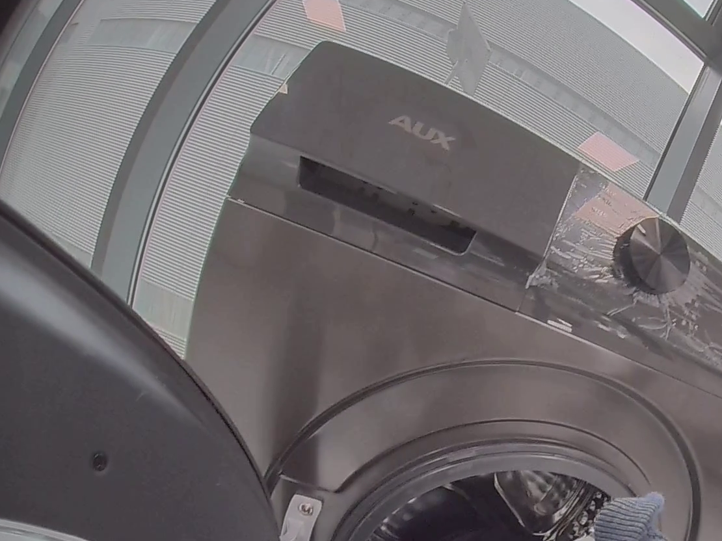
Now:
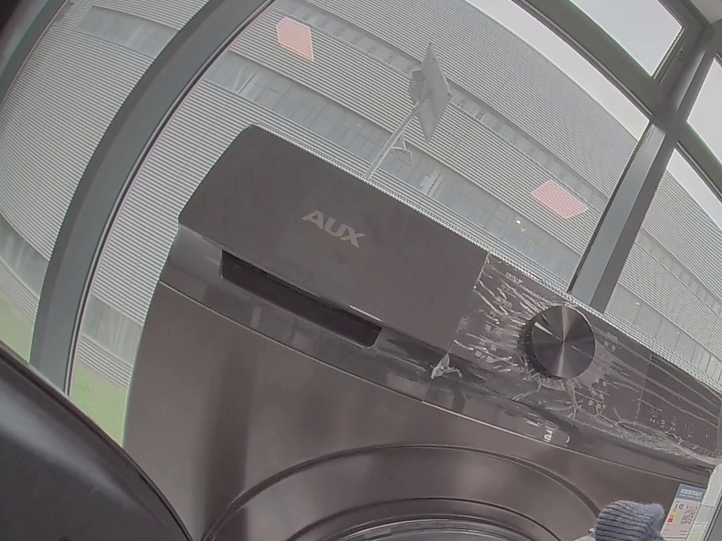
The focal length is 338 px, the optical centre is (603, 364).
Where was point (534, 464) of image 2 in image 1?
[625, 386]
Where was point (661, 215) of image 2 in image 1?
[714, 168]
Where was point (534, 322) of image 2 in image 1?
[631, 232]
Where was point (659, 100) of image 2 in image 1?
[714, 42]
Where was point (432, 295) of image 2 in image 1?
[528, 201]
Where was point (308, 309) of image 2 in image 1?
[395, 215]
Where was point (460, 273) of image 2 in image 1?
[554, 180]
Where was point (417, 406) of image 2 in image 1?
[508, 318]
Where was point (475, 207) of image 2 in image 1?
hidden
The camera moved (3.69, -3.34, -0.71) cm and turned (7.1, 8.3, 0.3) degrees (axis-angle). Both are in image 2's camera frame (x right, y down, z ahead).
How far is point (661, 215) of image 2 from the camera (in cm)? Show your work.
Match in image 1: (714, 168)
Lens distortion: too large to triangulate
Depth ≈ 133.6 cm
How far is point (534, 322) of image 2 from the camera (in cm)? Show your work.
Match in image 1: (631, 232)
Lens distortion: small
Corrected for the turn = (631, 232) rotated by (-7.1, -8.3, -0.3) degrees = (581, 278)
Parallax in x = 581 − 534 = 47 px
Pixels from centre = 581 − 603 = -22 px
Depth = (focal length × move right − pixels from centre × move ahead) / parallax = (338 × 3.69 − (-22) × (-0.71)) / 47 = (1247.22 − 15.62) / 47 = 1231.6 / 47 = 26.2 cm
